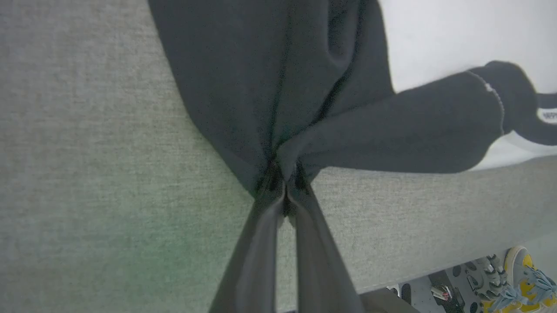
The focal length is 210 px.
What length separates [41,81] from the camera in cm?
8.0

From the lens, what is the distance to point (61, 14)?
0.080m

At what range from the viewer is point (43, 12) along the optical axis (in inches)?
3.10

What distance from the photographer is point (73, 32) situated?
3.21 inches

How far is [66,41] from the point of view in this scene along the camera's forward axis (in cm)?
8.2
